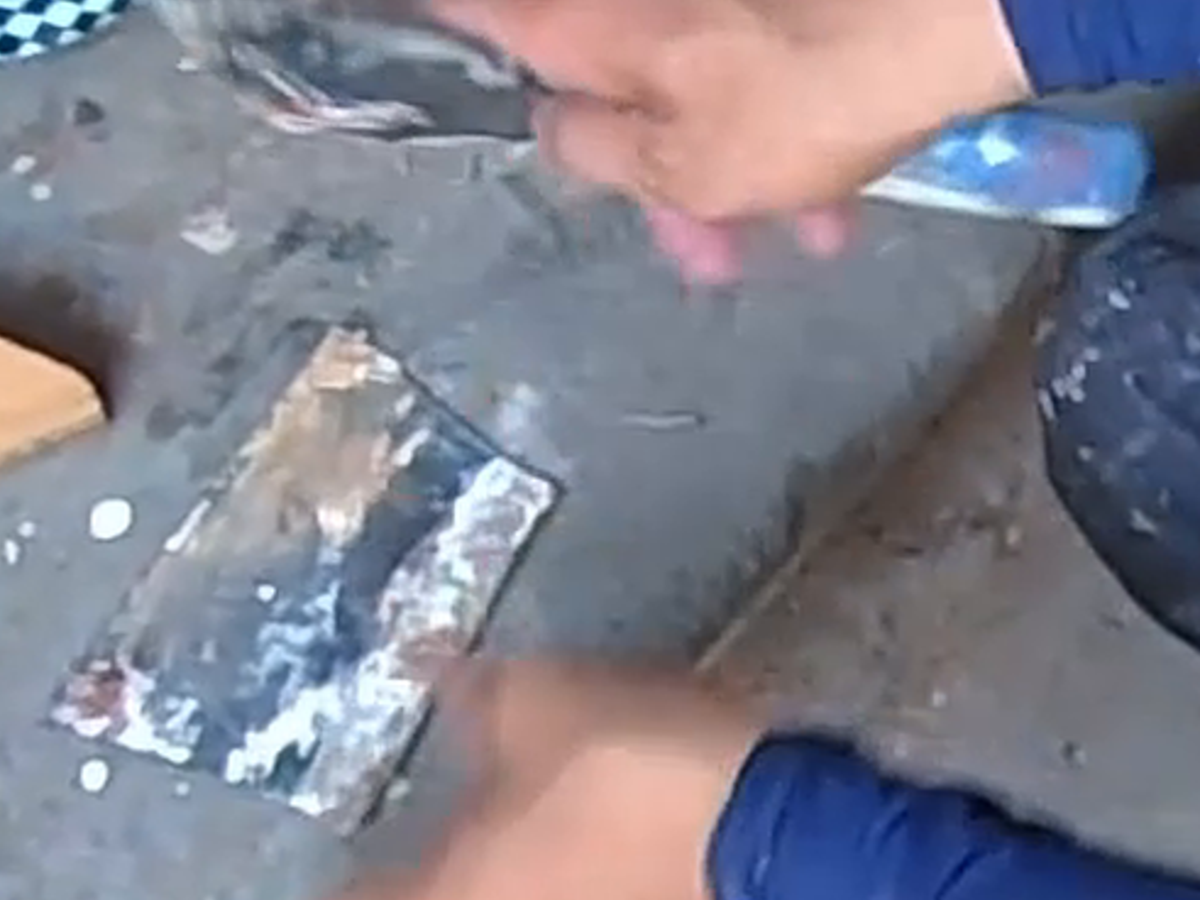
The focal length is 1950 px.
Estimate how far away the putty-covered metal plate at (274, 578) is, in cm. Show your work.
Edges: (392, 352), (109, 747)
Physical size ≈ 14.7 cm
Size in the image = sqrt((392 - 109)^2 + (747 - 352)^2) = 486 px
Depth = focal length * physical size / size in the image = 1950 * 14.7 / 486 = 59.0 cm
